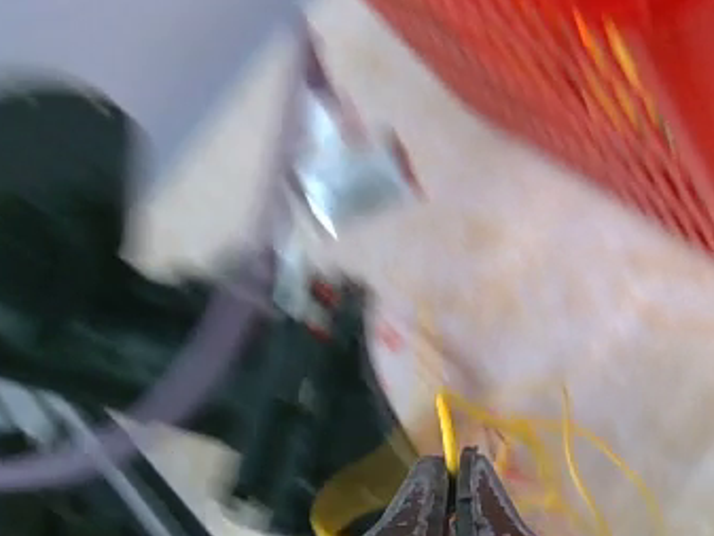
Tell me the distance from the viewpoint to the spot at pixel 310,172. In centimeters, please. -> Depth: 31.6 cm.
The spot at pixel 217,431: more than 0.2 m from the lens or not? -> Yes
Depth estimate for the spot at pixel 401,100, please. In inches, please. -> Somewhere near 24.3 in.
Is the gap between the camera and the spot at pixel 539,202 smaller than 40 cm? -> No
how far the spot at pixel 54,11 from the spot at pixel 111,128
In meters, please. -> roughly 0.461 m
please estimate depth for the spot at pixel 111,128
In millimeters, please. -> Its depth is about 285 mm.
